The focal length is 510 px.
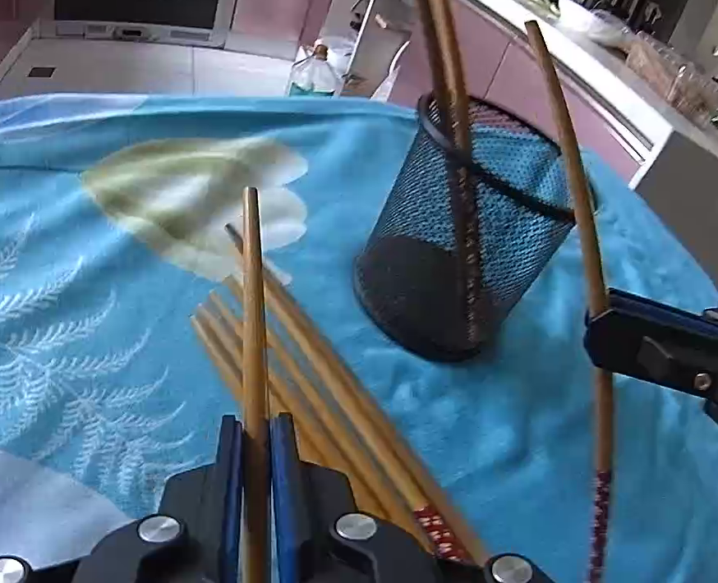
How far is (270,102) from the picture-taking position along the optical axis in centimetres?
33.4

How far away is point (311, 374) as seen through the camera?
0.679 feet

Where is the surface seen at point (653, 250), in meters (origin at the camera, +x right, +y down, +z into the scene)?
(0.299, -0.041, 0.444)

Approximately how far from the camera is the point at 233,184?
271 millimetres

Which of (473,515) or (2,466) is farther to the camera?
(473,515)

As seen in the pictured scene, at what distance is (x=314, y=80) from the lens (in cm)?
166.3

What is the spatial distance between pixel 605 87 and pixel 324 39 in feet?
4.886

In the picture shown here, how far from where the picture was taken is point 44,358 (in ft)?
0.536

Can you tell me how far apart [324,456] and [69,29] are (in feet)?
7.980

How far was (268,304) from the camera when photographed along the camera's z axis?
22.5cm

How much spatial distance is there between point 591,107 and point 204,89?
1.562 meters

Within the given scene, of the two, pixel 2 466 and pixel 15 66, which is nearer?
pixel 2 466

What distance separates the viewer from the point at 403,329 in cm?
23.4

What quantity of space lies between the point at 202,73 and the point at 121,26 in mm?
503

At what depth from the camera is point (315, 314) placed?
23.1cm

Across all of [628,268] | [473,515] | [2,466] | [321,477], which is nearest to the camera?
[321,477]

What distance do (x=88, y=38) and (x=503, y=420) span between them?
2.431 metres

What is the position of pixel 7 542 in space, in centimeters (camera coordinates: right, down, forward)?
(-10.6, 8.0, 11.5)

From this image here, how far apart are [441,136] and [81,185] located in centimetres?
18.0

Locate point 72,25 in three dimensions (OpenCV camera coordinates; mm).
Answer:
(-1241, -1249, 1810)

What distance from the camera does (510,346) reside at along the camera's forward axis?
0.266m

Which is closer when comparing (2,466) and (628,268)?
(2,466)

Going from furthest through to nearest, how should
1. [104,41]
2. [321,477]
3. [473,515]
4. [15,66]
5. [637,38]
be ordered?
1. [104,41]
2. [15,66]
3. [637,38]
4. [473,515]
5. [321,477]
